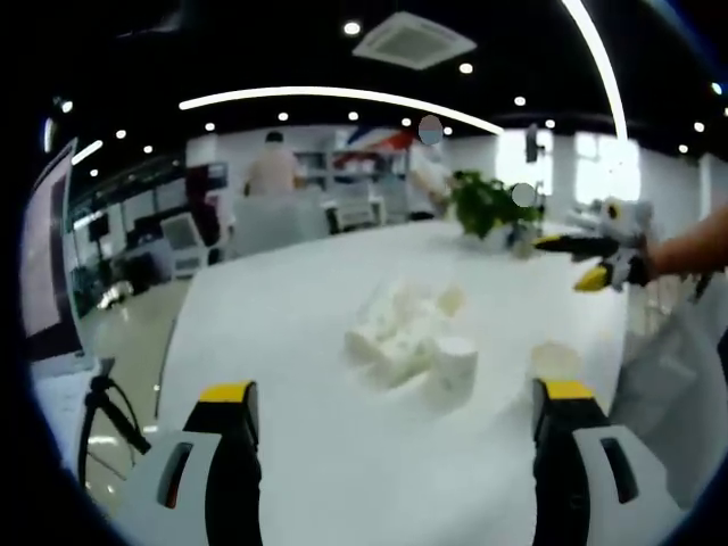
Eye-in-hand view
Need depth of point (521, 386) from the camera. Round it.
29 cm
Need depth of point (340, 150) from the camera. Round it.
494 cm
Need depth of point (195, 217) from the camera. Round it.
139 cm
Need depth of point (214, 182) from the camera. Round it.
215 cm
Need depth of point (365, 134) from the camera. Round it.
516 cm
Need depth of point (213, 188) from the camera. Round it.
216 cm
